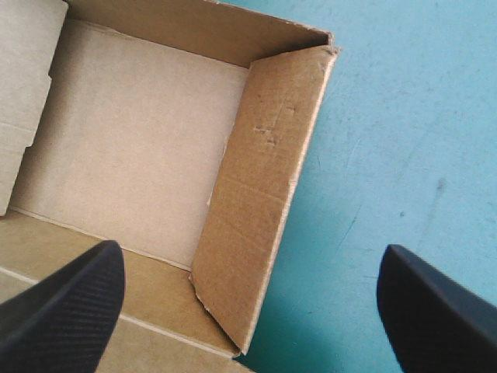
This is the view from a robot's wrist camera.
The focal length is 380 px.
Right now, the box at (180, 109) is 229 mm from the gripper tips.
